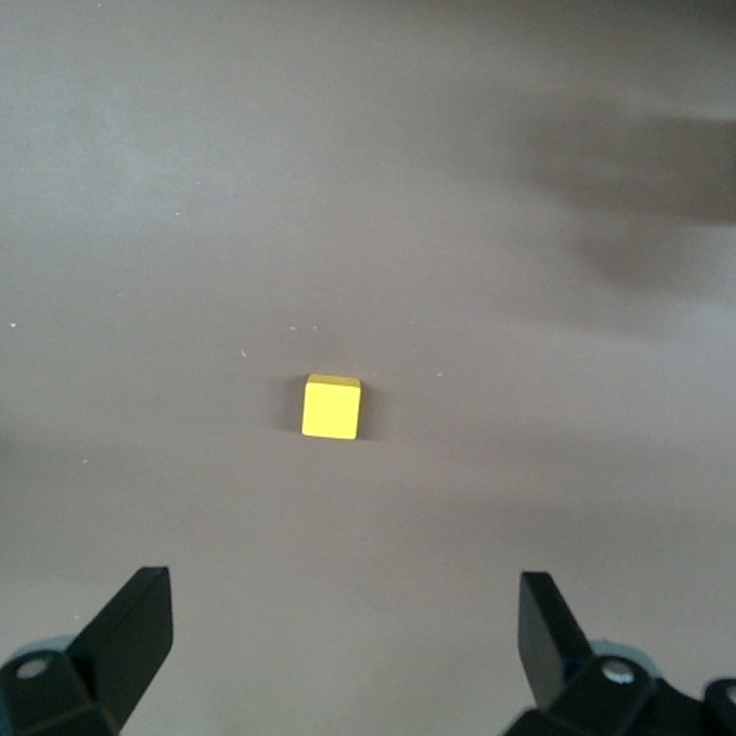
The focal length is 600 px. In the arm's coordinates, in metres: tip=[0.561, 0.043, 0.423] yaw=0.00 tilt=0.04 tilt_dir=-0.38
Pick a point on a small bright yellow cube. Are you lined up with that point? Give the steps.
Small bright yellow cube: pixel (330, 414)
Spot straight below the gripper: (359, 374)
Gap right in the image: about -0.027 m
Gap up in the image: about -0.031 m
Image right, in the arm's axes = (cos(yaw), sin(yaw)) = (cos(0.00), sin(0.00)) = (1.000, 0.000)
Image up, in the arm's axes = (-sin(yaw), cos(yaw)) = (0.000, 1.000)
Move = gap right * image right + gap up * image up = -0.027 * (1.000, 0.000) + (-0.031) * (0.000, 1.000) = (-0.027, -0.031) m
Goal = tip + move = (0.561, 0.043) + (-0.027, -0.031) = (0.534, 0.012) m
Length of the move = sqrt((-0.027)^2 + (-0.031)^2) = 0.041 m
Lined up (within 0.02 m)? 0.041 >= 0.02, so no
